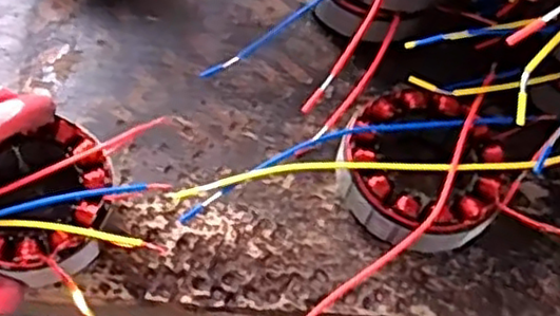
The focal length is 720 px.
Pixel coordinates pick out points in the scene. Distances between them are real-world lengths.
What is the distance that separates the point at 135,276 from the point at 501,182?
199 mm

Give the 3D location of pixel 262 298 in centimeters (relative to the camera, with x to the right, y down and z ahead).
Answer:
(-1.0, 7.3, 38.2)

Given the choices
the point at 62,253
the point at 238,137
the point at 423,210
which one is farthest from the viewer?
the point at 238,137

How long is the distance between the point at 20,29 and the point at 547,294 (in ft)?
1.12

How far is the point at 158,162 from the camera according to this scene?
0.41 metres

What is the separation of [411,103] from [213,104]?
0.380 feet

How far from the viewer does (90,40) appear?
1.449 feet

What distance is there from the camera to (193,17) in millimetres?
460

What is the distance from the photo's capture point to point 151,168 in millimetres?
406

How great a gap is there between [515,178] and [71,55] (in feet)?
0.87

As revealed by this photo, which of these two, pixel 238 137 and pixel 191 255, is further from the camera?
pixel 238 137

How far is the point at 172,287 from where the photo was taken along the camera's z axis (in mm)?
380

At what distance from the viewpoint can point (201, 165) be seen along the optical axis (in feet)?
1.36

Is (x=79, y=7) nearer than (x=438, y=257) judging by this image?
No

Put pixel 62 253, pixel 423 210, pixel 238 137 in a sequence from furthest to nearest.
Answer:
1. pixel 238 137
2. pixel 423 210
3. pixel 62 253

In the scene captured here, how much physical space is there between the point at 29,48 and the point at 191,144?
12.1cm

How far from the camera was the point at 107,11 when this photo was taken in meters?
0.45

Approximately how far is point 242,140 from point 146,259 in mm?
92

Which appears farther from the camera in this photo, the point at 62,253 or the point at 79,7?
the point at 79,7

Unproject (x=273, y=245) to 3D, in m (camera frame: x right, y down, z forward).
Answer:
(-0.004, 0.047, 0.396)

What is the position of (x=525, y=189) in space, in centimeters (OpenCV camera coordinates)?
(14.0, 1.7, 43.2)

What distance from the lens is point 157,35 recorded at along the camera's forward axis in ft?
1.48

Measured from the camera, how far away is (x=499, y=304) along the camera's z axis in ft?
1.29
